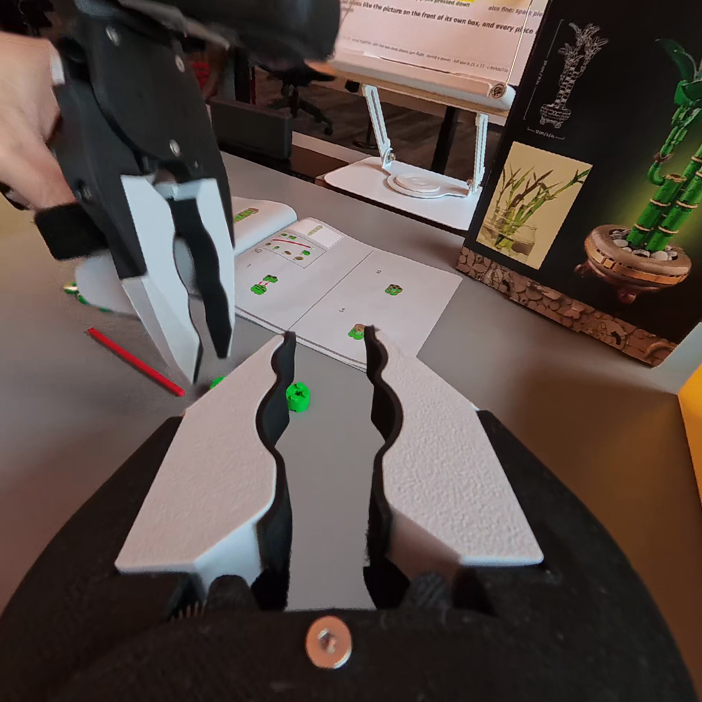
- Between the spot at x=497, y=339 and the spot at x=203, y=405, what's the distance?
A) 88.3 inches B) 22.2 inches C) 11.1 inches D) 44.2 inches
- C) 11.1 inches
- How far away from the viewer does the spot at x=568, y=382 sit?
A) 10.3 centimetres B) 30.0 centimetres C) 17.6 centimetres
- B) 30.0 centimetres
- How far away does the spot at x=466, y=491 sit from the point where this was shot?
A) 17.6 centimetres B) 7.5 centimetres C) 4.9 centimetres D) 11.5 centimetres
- B) 7.5 centimetres
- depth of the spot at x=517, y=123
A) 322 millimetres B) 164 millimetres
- A) 322 millimetres
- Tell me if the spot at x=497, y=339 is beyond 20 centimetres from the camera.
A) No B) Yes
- B) Yes
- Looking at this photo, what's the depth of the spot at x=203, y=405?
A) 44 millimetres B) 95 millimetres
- B) 95 millimetres
